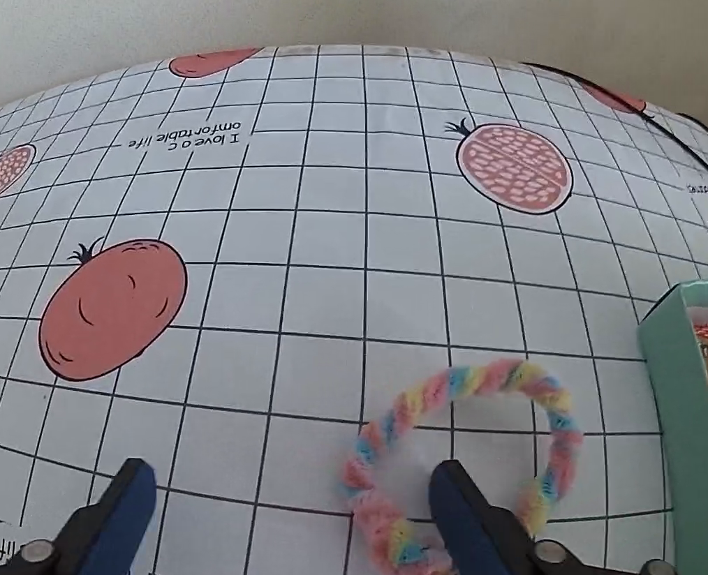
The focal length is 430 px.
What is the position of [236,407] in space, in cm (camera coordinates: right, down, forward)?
(-3.7, 3.8, 13.0)

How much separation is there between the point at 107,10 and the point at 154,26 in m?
0.052

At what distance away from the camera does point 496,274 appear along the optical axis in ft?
0.528

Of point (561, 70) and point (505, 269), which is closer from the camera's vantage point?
point (505, 269)

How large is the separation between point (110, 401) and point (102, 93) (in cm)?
24.4

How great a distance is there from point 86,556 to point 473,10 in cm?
40.8

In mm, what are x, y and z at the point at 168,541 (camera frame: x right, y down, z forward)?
(-55, 76, 104)

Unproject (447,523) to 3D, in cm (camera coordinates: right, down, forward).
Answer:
(2.6, 5.9, 9.7)

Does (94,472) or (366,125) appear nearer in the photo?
(94,472)

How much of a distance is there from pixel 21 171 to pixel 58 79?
217mm

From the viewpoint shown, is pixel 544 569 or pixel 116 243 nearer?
pixel 544 569

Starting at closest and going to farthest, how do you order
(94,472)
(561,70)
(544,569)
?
1. (544,569)
2. (94,472)
3. (561,70)

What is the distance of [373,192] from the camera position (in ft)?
0.603

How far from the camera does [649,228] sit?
0.597 feet

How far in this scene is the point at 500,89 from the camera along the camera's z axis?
241mm

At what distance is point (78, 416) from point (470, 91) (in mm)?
264

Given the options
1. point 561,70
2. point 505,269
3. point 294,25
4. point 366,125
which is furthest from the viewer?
point 294,25

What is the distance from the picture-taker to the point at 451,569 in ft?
0.328

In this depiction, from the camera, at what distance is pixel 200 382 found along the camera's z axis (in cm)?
13.4

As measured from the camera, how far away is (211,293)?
0.507ft

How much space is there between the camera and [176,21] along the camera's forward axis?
0.311 metres

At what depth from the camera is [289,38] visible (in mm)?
334

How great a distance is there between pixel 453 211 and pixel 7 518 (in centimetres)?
21.7
